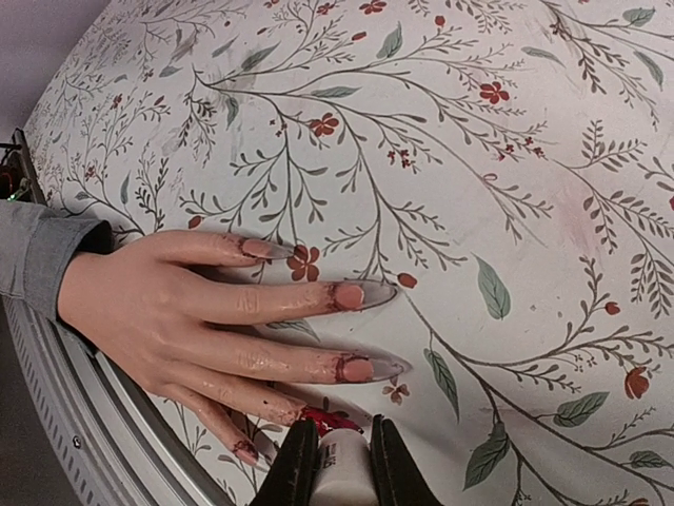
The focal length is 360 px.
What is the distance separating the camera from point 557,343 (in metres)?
0.117

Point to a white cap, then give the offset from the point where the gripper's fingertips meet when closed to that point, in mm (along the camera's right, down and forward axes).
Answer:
(342, 473), offset (0, -5, -27)

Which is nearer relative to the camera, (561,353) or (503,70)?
(561,353)

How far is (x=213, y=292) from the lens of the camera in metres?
0.148

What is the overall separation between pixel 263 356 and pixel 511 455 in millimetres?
106

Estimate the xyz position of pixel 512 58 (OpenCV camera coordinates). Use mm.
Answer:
(89, -99, 151)

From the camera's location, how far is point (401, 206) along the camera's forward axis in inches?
6.05

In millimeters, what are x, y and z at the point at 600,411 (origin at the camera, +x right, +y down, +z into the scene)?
(101, 62, 103)

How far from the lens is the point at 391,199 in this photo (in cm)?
15.6

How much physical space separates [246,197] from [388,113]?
0.085 meters

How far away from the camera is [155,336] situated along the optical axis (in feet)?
0.488

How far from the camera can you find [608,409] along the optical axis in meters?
0.102

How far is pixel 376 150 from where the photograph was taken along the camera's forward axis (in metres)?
0.165

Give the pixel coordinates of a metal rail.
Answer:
(95, 423)

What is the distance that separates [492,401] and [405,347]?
41 millimetres

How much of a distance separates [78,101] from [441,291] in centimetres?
45.6

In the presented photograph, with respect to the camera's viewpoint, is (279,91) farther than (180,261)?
Yes

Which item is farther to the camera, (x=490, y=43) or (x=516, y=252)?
(x=490, y=43)

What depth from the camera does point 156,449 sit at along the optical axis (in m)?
0.169
